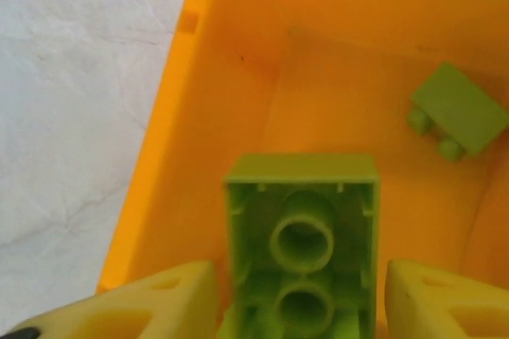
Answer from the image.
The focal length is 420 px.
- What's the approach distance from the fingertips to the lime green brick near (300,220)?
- The fingertips would draw even with the lime green brick near (300,220) after a forward move of 5 millimeters.
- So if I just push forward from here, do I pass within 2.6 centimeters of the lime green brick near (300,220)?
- Yes.
